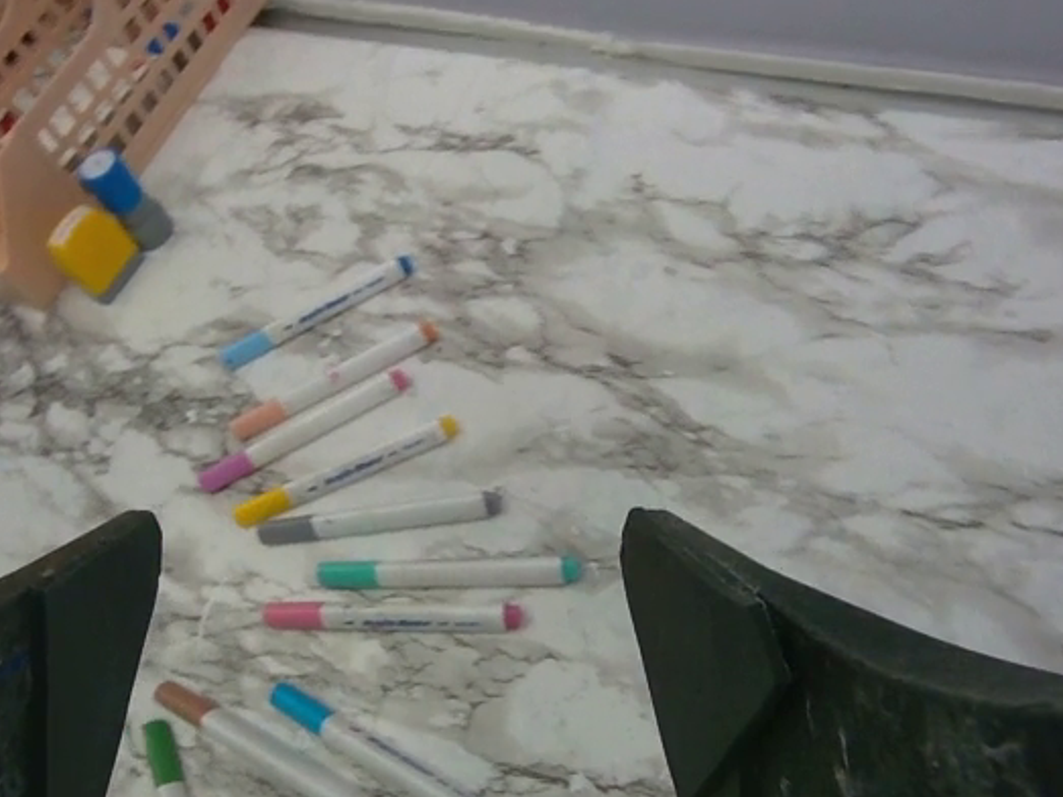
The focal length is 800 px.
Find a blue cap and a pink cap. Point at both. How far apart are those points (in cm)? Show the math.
Blue cap: pixel (289, 698), depth ≈ 36.1 cm
Pink cap: pixel (281, 615), depth ≈ 38.0 cm
Offset in the image plane ≈ 3.4 cm
Depth offset = 38.0 - 36.1 = 1.9 cm
Straight-line distance = sqrt(offset in the image plane^2 + depth offset^2) = sqrt(3.4^2 + 1.9^2) = 3.9 cm
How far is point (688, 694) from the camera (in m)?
0.114
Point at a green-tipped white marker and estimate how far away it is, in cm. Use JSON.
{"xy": [163, 757], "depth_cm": 36.6}
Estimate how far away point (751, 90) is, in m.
0.467
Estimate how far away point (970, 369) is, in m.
0.364
